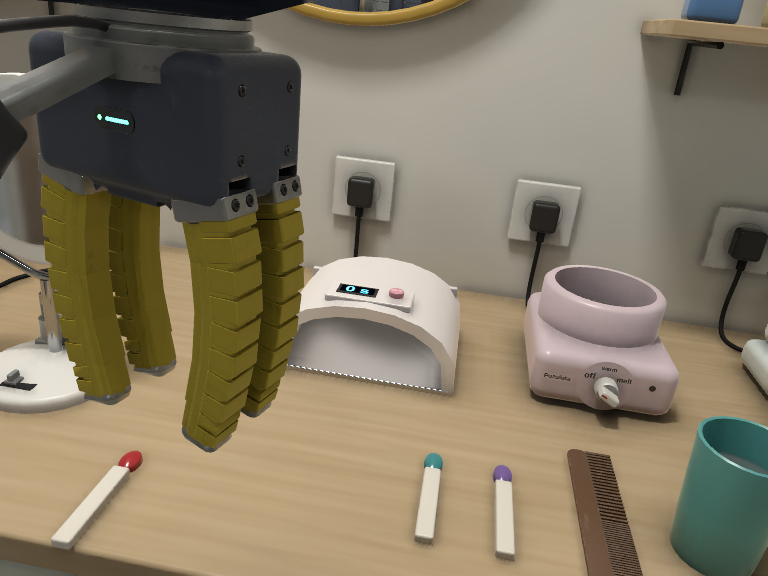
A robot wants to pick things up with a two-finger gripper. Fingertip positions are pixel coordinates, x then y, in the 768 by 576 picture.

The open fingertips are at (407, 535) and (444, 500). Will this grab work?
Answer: No

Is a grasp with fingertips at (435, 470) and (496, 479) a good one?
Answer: No

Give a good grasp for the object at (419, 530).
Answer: [[407, 493], [451, 501]]

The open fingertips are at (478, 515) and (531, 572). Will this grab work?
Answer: No

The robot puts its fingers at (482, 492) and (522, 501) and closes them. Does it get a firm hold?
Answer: Yes

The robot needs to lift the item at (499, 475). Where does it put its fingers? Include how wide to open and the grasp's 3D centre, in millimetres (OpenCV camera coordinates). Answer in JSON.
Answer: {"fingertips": [[480, 506], [525, 514]], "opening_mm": 36, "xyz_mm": [95, 178, 502]}

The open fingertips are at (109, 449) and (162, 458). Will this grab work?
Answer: No

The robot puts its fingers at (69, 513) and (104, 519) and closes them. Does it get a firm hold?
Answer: Yes

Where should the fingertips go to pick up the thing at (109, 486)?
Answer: [[79, 492], [124, 501]]

